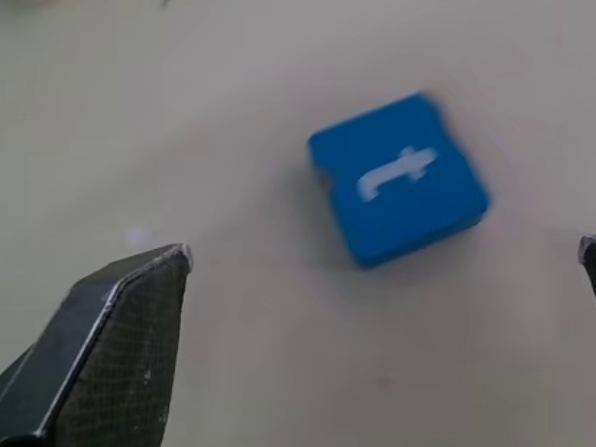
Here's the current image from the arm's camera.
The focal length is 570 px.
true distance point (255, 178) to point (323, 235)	0.8 in
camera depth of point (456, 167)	4.7 in
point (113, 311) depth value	2.8 in
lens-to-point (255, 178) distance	5.3 in
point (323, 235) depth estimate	5.0 in
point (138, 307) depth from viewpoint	3.1 in
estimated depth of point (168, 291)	3.6 in
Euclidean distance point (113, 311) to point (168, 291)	0.8 in
